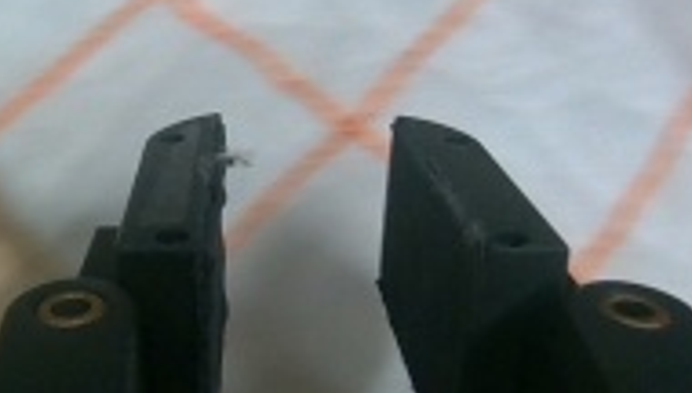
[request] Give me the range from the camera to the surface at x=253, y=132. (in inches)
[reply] Depth: 5.4 in.
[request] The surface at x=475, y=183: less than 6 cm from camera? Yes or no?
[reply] no
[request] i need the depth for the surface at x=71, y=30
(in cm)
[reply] Estimated at 13.3 cm.
